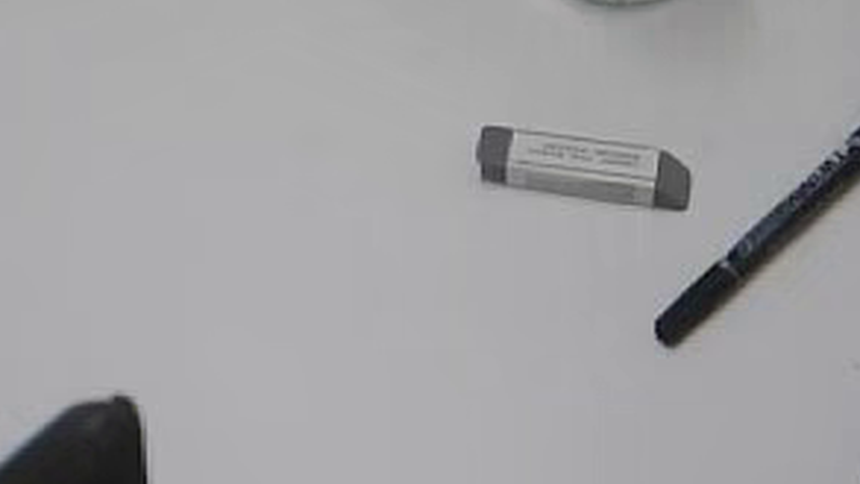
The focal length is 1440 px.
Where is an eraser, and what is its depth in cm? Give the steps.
Location: (614, 171)
Edge pixels: (476, 153), (691, 182)
Size in pixels = √((691 − 476)² + (182 − 153)²) = 217 px
True size ≈ 6.6 cm
Distance from the camera = focal length × true size / size in pixels = 1440 × 6.6 / 217 = 43.8 cm
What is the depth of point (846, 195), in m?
0.437
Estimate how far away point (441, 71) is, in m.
0.474
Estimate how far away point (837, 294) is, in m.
0.414
